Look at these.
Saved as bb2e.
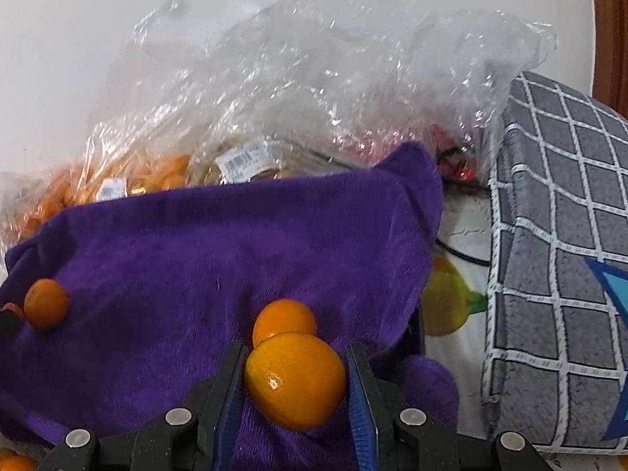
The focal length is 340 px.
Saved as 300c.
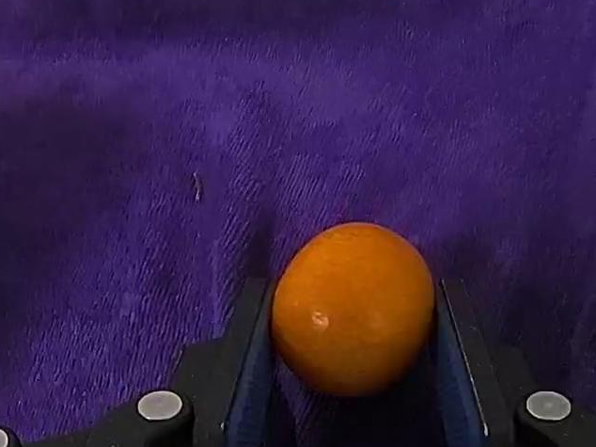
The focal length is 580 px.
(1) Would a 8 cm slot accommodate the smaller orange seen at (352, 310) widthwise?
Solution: yep
